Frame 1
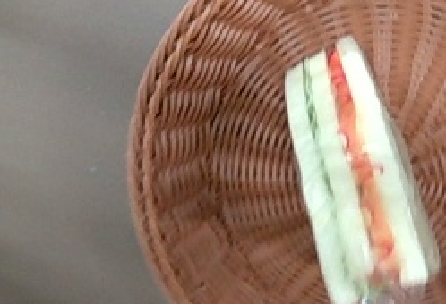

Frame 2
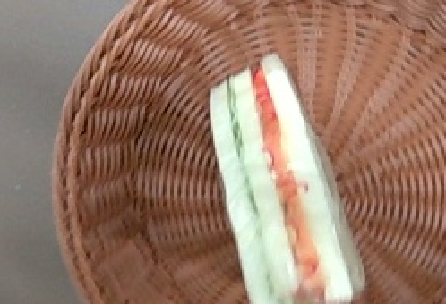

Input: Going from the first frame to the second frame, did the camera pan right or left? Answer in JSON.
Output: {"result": "right"}
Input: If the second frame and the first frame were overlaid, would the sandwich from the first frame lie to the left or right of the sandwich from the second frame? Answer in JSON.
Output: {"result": "right"}
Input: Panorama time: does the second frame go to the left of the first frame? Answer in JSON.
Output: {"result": "no"}
